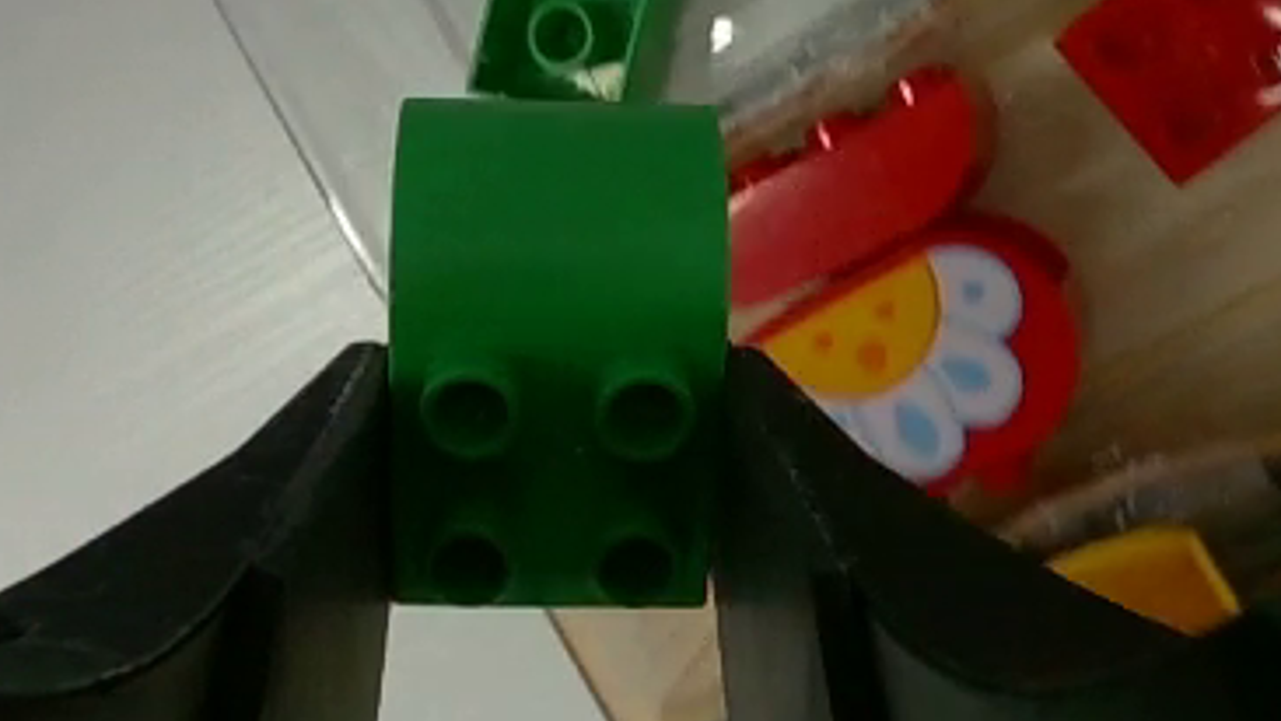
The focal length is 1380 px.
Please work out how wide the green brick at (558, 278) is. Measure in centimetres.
3.1cm
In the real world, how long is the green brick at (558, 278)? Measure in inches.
1.9in
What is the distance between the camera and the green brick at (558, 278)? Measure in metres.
0.126m
